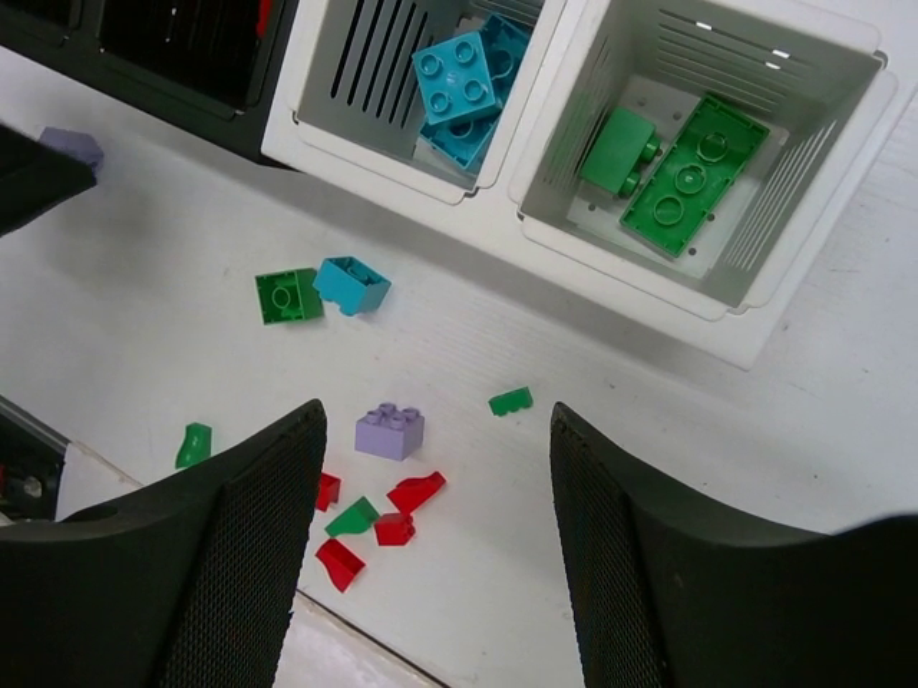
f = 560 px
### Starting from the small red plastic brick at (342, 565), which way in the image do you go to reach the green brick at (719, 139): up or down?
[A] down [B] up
[B] up

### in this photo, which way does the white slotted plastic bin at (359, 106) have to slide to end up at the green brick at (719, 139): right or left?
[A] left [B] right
[B] right

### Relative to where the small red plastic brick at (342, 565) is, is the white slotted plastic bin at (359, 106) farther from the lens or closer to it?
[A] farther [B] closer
[B] closer

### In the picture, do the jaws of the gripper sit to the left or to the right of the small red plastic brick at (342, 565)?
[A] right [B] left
[A] right

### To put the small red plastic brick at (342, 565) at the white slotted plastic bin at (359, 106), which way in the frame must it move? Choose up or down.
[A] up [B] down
[A] up

